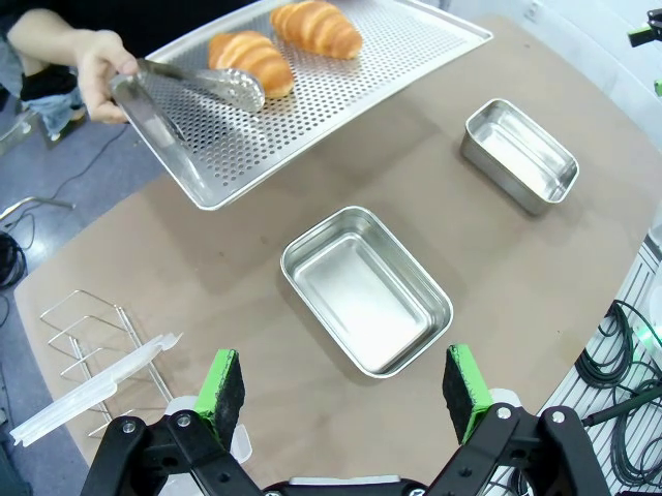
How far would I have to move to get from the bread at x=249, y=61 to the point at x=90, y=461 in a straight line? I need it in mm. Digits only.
501
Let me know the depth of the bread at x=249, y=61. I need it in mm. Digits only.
309
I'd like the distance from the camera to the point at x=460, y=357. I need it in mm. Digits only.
119
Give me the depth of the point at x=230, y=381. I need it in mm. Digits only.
118
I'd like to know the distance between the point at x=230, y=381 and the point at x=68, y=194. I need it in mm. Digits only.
1876
